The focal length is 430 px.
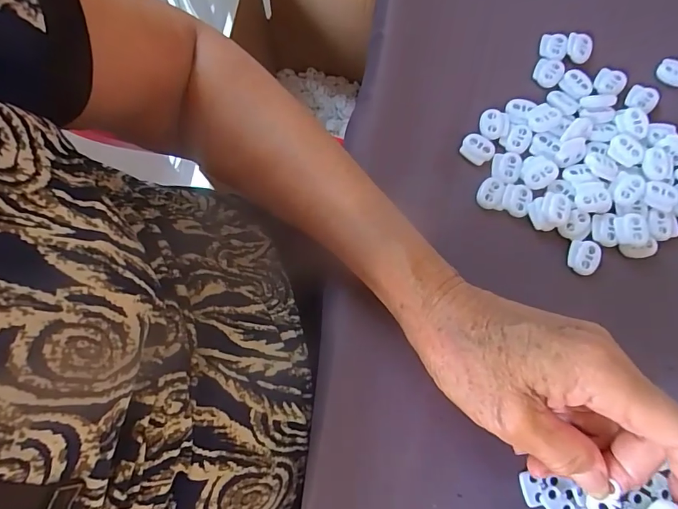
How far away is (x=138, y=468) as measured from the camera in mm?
194

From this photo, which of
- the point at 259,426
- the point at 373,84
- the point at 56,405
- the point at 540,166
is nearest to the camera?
the point at 56,405

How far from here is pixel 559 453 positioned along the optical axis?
187 mm

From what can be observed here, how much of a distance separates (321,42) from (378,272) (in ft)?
2.246

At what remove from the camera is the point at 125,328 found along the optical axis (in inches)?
7.12

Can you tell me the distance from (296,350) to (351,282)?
0.061 m

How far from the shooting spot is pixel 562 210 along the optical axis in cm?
27.7

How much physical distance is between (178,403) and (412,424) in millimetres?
137

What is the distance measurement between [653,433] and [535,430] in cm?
4.2

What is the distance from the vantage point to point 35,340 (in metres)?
0.148

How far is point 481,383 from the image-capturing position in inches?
7.57

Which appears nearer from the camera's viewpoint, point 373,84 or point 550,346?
point 550,346

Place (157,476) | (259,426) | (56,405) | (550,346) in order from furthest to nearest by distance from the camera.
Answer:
1. (259,426)
2. (157,476)
3. (550,346)
4. (56,405)

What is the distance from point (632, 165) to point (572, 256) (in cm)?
7.7

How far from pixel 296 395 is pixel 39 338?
0.161 metres

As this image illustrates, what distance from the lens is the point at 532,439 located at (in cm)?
18.6

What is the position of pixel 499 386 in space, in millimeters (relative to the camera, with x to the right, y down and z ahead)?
(70, 57, 189)

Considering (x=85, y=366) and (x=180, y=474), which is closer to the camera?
(x=85, y=366)

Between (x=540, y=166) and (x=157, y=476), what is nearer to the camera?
(x=157, y=476)

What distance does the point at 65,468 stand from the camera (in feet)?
0.540

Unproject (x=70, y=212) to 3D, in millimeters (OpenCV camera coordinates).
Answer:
(-108, -17, 174)

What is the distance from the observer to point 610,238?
0.277 m

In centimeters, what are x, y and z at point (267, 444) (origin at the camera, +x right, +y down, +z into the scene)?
(-4.3, 11.3, 25.7)
